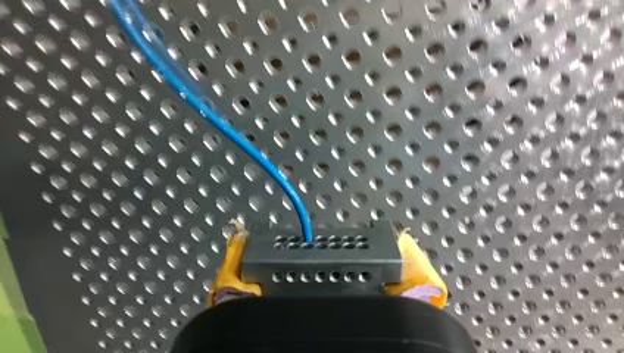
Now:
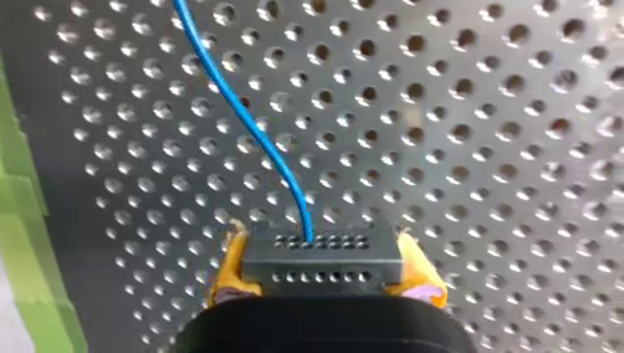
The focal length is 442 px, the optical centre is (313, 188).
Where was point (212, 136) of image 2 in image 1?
[180, 135]
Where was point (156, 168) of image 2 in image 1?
[129, 164]
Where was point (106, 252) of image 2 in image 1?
[85, 242]
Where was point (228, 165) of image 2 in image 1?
[195, 160]
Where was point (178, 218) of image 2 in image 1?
[150, 209]
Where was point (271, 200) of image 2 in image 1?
[234, 190]
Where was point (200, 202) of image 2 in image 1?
[170, 193]
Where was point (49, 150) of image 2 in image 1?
[27, 149]
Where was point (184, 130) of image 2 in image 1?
[154, 129]
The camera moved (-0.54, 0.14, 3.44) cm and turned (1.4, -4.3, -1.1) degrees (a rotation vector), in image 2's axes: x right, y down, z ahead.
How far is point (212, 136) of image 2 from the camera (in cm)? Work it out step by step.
Match in image 1: (180, 135)
Lens distortion: small
With the camera's turn undone = (180, 135) rotated by (-1.4, 4.3, 1.1) degrees = (217, 145)
Parallax in y = 145 - 136 = 9 px, too small to triangulate
Depth ≈ 22.0 cm
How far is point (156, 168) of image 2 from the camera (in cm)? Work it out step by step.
Match in image 1: (129, 164)
Lens distortion: small
With the camera's turn undone = (129, 164) rotated by (-1.4, 4.3, 1.1) degrees = (167, 172)
Parallax in x = 167 - 156 = 11 px
Pixels from centre = 167 - 313 = -146 px
Depth = (focal length · move right - pixels from centre · move ahead) / parallax = (442 · (-0.54) - (-146) · 3.44) / 11 = (-238.68 - (-502.24)) / 11 = 263.56 / 11 = 24.0 cm
